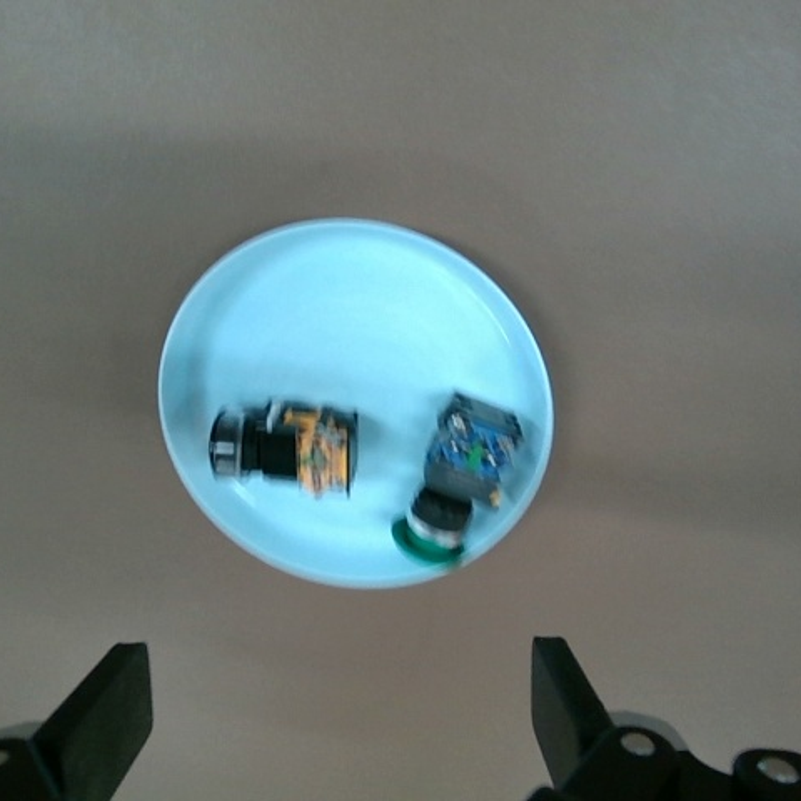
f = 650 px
Prompt: Express the small blue-and-green component's location in a fingertip-centered frame whose axes match the camera (x right, y down, z forward). Units: cm.
Response: [4.7, -3.4, 12.8]

Prompt: how far away is the orange switch from the gripper's fingertips in x, y and z? use cm and camera axes x right, y down, z forward, measuring from the fingertips.
Response: [-3.3, -4.4, 13.3]

